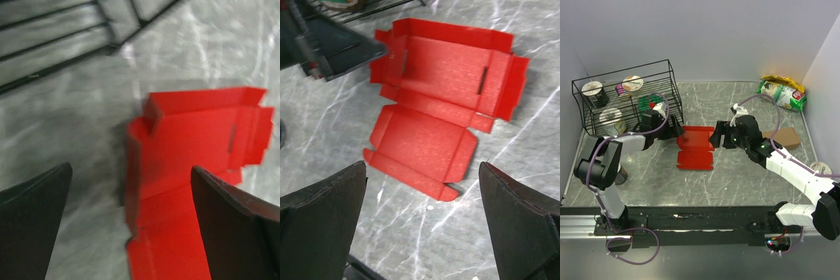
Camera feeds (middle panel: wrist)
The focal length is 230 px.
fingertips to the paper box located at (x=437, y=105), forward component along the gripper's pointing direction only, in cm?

Roughly 16.2 centimeters ahead of the tips.

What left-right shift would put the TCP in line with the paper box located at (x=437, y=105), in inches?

Should be 0.6 inches to the right.

